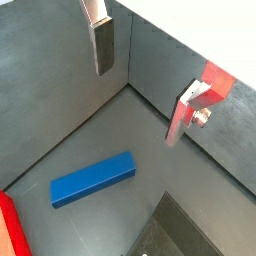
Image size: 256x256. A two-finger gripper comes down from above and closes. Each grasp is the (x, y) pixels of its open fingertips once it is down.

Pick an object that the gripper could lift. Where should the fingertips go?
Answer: [[91, 163], [98, 198]]

